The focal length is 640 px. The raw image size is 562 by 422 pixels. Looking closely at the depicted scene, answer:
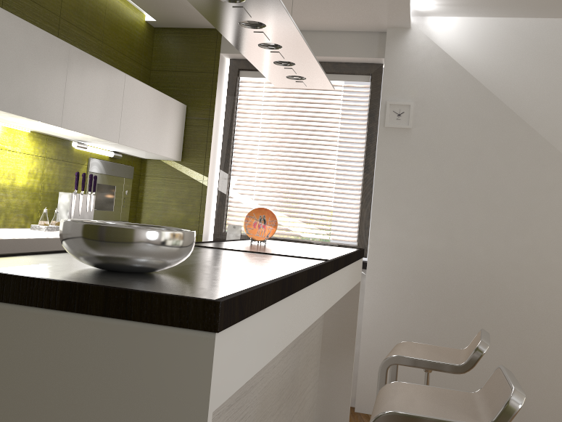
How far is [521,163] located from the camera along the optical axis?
4292 mm

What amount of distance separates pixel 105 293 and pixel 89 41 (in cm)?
328

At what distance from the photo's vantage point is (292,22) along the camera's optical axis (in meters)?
2.30

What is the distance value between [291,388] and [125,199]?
224 centimetres

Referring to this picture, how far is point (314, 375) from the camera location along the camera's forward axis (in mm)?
3808

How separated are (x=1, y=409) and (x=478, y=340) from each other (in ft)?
7.03

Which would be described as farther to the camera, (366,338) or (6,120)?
(366,338)

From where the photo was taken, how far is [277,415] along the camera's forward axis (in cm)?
280

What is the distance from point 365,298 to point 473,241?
2.68ft

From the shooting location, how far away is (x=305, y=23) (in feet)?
14.9

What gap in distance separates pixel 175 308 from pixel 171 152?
12.0ft

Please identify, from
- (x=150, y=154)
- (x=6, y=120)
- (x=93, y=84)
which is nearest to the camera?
(x=6, y=120)

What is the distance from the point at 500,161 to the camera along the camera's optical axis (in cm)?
432

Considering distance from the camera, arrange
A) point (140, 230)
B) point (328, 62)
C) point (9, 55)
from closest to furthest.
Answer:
1. point (140, 230)
2. point (9, 55)
3. point (328, 62)

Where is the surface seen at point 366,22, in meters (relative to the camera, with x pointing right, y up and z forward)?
(0.59, 1.30, 4.40)

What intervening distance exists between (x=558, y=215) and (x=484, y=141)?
66 centimetres

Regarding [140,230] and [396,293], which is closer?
[140,230]

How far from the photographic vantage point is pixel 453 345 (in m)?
4.35

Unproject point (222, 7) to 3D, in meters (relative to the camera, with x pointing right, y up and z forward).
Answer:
(-0.20, 0.70, 2.19)

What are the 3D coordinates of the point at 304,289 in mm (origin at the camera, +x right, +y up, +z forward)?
(72, -237, 1967)

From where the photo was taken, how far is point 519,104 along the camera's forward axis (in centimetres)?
430

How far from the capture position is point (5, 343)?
1188mm

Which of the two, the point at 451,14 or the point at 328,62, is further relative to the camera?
the point at 328,62
